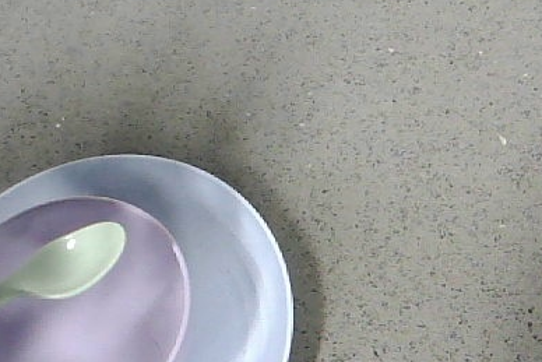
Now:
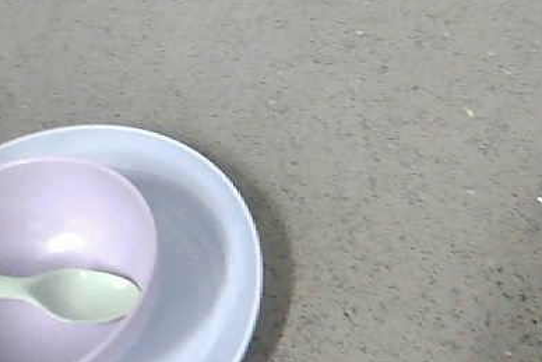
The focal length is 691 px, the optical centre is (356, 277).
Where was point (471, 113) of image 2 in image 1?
[504, 141]
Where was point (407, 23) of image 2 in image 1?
[440, 39]
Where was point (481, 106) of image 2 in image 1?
[514, 133]
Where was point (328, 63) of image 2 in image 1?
[360, 83]
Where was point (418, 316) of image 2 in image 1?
[447, 357]
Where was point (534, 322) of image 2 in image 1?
out of view
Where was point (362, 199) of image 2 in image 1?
[393, 231]
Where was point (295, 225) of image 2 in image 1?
[326, 258]
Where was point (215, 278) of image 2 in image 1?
[247, 315]
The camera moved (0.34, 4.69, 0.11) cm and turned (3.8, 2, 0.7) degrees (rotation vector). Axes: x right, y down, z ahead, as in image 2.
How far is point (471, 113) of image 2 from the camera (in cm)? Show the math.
Match in image 1: (504, 141)
Lens distortion: small
Corrected for the turn = (504, 141) rotated by (-3.8, -2, -0.7) degrees = (476, 187)
Disparity in y = 187 - 113 = 74 px
Pixels from centre = 187 - 277 = -90 px
Depth = (focal length * move down - pixels from centre * move ahead) / disparity = (691 * 4.69 - (-90) * 0.11) / 74 = (3240.79 - (-9.9)) / 74 = 3250.69 / 74 = 43.9 cm
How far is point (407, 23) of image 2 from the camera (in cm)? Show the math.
Match in image 1: (440, 39)
Lens distortion: small
Corrected for the turn = (440, 39) rotated by (-3.8, -2, -0.7) degrees = (412, 89)
Disparity in y = 89 - 23 = 66 px
Pixels from centre = 89 - 277 = -188 px
Depth = (focal length * move down - pixels from centre * move ahead) / disparity = (691 * 4.69 - (-188) * 0.11) / 66 = (3240.79 - (-20.68)) / 66 = 3261.47 / 66 = 49.4 cm
